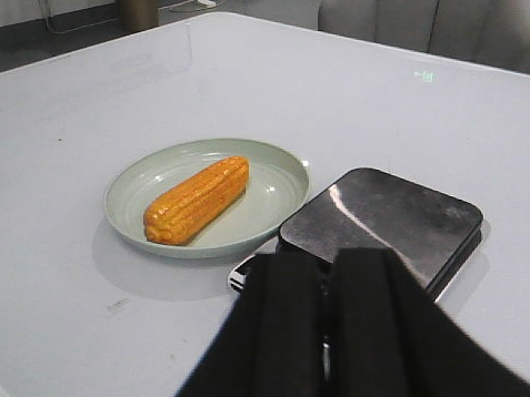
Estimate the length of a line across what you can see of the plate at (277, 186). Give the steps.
True span ≈ 19.0 cm
Opposite edges: (105, 198), (305, 198)
Apparent span = 305 − 105 = 200 px
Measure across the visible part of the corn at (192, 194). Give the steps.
True span ≈ 4.5 cm
Opposite edges: (181, 182), (214, 218)
Apparent span = √((214 − 181)² + (218 − 182)²) = 49 px
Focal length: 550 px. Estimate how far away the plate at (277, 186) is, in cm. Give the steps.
Distance from the camera = focal length × true span ÷ apparent span = 550 × 19.0 ÷ 200 = 52.2 cm
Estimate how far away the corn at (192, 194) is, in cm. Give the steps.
Distance from the camera = focal length × true span ÷ apparent span = 550 × 4.5 ÷ 49 = 50.5 cm
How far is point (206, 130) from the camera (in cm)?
70.5
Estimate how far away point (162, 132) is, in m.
0.699
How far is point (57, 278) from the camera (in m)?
0.463
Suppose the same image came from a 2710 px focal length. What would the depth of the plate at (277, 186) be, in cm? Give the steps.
Distance from the camera = focal length × true span ÷ apparent span = 2710 × 19.0 ÷ 200 = 257.4 cm
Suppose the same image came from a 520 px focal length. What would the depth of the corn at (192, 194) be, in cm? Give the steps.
Distance from the camera = focal length × true span ÷ apparent span = 520 × 4.5 ÷ 49 = 47.8 cm
